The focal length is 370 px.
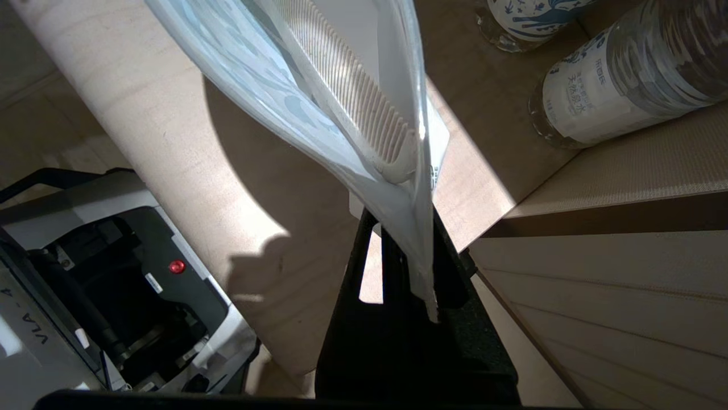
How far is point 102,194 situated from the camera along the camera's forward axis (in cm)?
69.9

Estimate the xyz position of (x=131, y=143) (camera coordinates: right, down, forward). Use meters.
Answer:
(-0.153, -0.039, 0.242)

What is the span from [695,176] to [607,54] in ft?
0.316

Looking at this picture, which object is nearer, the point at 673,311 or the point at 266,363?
the point at 673,311

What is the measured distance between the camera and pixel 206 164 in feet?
0.791

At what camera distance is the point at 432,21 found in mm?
283

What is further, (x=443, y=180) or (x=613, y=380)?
(x=613, y=380)

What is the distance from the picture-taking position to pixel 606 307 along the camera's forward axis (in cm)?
67.0

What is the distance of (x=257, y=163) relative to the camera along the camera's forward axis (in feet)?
0.808

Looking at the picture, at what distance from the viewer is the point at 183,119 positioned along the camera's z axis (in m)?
0.242

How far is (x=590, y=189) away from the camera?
0.215 meters

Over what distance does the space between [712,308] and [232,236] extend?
604 millimetres

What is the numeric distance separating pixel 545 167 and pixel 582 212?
8.9 cm

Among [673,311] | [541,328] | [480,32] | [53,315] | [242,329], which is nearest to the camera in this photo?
[480,32]

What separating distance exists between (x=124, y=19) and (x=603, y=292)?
0.766 m

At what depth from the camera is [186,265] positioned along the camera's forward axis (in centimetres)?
71.5

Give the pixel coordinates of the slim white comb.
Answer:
(347, 86)

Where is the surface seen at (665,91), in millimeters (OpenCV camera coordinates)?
(163, -59, 195)
